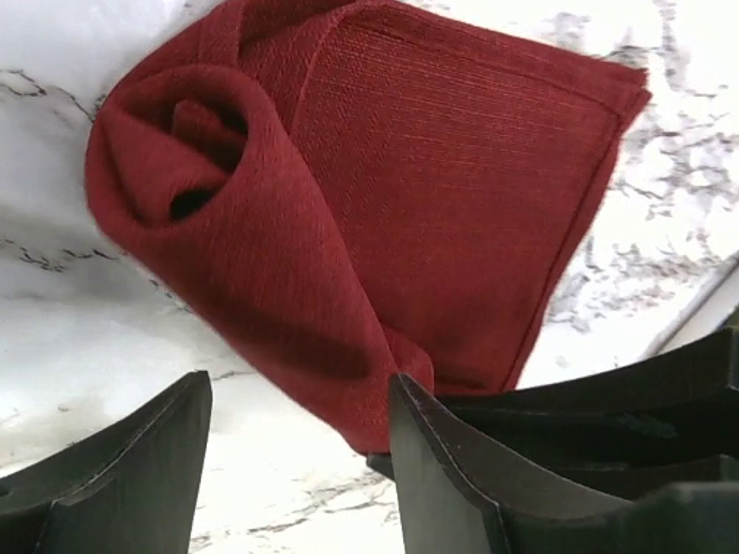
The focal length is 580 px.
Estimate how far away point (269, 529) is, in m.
0.260
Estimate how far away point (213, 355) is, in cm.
19.0
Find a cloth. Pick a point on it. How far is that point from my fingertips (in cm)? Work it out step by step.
Where the fingertips would meet: pixel (297, 387), depth ≈ 14.9 cm
Cloth: pixel (362, 176), depth ≈ 17.8 cm
Forward = object depth − fingertip depth = 17.8 − 14.9 = 2.9 cm
Right of the fingertips ≈ 1.9 cm
Down from the fingertips ≈ -6.1 cm
Total distance = √(forward² + right² + down²) = √(2.9² + 1.9² + (-6.1)²) = 7.0 cm
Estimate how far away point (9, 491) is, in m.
0.075
